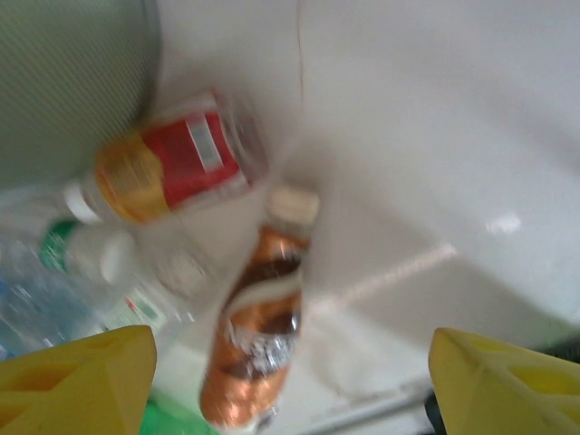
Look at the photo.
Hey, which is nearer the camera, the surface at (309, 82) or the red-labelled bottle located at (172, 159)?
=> red-labelled bottle located at (172, 159)
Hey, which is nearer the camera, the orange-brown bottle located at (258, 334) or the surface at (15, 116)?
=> surface at (15, 116)
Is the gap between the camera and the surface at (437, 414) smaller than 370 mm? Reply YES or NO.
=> YES
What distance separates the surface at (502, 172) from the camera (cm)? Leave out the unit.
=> 21.5
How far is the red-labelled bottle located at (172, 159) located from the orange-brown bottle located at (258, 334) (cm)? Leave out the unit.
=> 11.3
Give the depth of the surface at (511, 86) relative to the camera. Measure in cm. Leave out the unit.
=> 20.3
